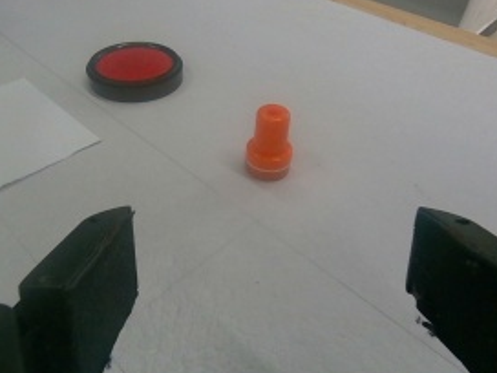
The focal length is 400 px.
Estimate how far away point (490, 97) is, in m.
0.30
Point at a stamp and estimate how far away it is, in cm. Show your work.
Position in the image: (271, 141)
Edge pixels: (268, 105), (268, 180)
Span in pixels = 180 − 105 = 75 px
Actual span ≈ 4.1 cm
Depth = focal length × actual span ÷ span in pixels = 400 × 4.1 ÷ 75 = 21.9 cm
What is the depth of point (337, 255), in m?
0.19
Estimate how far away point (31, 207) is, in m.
0.20
